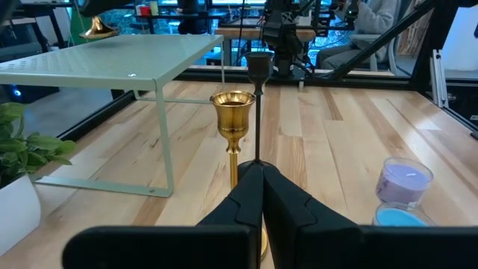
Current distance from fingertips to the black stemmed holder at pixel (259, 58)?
18.6 centimeters

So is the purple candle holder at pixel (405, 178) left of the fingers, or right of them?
right

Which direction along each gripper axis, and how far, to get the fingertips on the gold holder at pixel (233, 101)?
1.6 centimeters to the left / 1.7 centimeters up / 8.6 centimeters forward

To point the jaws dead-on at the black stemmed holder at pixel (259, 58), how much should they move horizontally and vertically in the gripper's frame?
1.0 centimeters to the right / 4.6 centimeters up

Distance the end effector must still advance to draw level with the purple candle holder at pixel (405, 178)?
15.9 centimeters

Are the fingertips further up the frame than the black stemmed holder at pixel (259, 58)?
no

